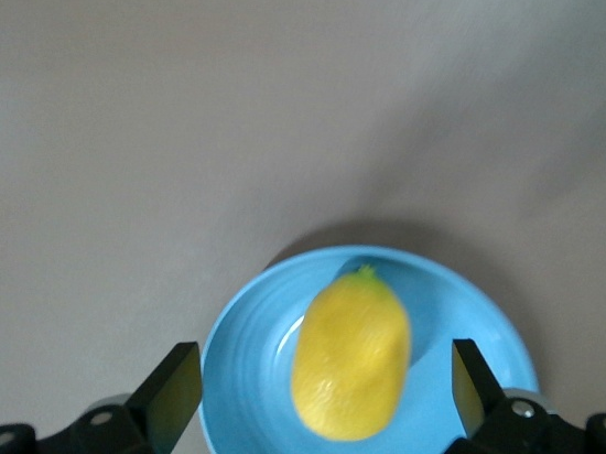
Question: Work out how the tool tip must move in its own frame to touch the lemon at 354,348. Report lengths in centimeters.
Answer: 1.1 centimeters to the right / 2.4 centimeters down / 4.6 centimeters forward

